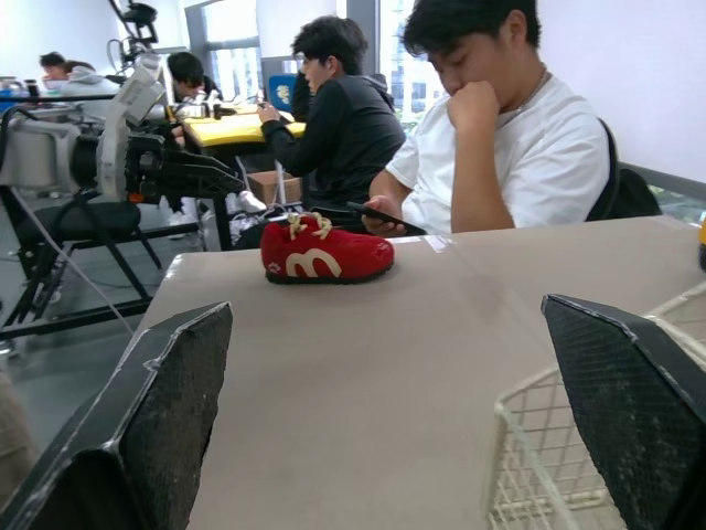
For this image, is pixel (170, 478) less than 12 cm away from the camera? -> yes
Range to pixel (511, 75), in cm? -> 77.7
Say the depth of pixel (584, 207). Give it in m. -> 0.671
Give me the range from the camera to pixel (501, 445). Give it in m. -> 0.179
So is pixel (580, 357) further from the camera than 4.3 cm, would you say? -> yes
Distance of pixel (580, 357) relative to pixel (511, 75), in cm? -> 81.8
